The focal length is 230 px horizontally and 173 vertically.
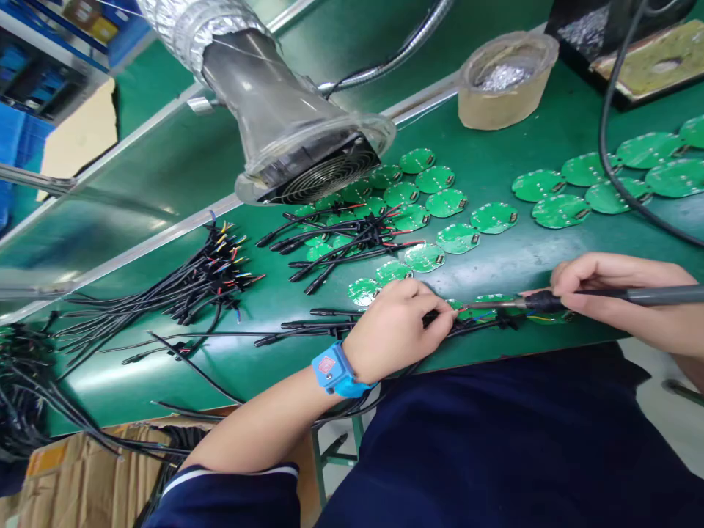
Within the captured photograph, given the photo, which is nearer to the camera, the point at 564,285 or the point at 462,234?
the point at 564,285

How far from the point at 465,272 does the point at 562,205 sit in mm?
122

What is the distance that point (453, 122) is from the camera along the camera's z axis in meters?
0.28

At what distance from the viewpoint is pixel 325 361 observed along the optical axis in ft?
0.61

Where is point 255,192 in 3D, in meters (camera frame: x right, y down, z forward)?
(-0.089, -0.088, 0.226)

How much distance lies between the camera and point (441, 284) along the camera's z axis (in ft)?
0.80

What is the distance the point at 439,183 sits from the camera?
0.27 meters

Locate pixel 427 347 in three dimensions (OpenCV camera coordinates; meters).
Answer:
(0.063, 0.093, 0.184)

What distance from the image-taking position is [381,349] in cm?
17.8

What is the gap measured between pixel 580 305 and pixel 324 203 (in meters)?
0.32

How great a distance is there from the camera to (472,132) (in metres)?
0.27

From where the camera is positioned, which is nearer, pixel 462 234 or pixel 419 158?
pixel 462 234

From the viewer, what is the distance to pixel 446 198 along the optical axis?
26.0cm

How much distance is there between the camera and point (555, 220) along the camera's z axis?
208 mm

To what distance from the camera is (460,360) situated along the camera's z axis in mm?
219

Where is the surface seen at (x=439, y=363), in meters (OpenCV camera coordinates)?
(0.091, 0.138, 0.228)

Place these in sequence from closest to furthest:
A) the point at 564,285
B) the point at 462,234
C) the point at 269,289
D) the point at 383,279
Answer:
1. the point at 564,285
2. the point at 462,234
3. the point at 383,279
4. the point at 269,289

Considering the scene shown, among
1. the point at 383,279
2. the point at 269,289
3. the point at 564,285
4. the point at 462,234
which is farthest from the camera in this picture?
the point at 269,289

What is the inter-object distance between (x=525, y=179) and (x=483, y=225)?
0.242 ft

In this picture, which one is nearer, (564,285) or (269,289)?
(564,285)

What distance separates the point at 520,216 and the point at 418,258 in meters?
0.12

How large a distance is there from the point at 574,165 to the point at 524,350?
0.801 feet

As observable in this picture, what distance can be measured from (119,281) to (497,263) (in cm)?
76.0
